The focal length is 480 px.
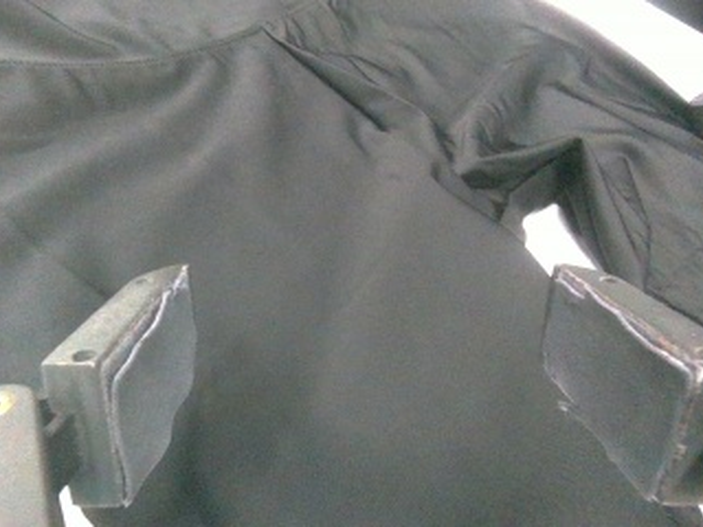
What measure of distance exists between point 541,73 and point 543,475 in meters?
0.245

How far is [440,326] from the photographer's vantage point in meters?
0.185

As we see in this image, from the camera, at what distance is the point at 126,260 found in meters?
0.165

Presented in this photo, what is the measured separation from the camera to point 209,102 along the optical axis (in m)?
0.217

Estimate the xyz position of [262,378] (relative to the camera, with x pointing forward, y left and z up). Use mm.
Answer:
(156, 29, -38)

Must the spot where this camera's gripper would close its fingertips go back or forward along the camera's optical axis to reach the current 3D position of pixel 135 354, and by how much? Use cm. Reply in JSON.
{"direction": "back", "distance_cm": 4.4}

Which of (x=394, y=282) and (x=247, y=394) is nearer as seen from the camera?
(x=247, y=394)

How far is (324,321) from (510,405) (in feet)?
0.243

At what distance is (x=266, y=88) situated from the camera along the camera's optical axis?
0.761ft

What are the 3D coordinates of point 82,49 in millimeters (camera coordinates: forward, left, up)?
(214, 126, 100)

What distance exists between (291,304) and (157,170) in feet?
0.259

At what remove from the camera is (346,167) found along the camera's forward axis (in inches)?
8.56

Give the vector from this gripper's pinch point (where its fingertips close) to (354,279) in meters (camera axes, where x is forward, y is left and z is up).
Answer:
(0.072, 0.002, 0.001)

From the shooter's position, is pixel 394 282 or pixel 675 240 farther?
pixel 675 240

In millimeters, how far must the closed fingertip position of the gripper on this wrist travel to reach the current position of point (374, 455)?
66

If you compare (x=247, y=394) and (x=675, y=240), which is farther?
(x=675, y=240)

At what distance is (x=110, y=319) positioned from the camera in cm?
7.4

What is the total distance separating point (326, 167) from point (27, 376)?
0.139 meters

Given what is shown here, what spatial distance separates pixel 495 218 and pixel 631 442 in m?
0.160

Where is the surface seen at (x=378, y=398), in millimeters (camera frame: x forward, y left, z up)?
(163, -9, -46)

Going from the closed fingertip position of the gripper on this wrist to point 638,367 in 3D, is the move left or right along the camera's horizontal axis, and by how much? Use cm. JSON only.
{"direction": "right", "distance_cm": 3.9}

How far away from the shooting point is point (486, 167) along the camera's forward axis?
0.243 meters

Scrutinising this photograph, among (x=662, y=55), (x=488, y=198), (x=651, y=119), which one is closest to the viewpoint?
(x=488, y=198)

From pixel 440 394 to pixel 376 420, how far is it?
26 mm

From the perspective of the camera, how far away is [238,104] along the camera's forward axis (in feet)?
0.725

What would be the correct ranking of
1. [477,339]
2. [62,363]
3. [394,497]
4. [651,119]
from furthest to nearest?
[651,119], [477,339], [394,497], [62,363]

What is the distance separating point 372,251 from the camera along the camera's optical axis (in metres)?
0.196
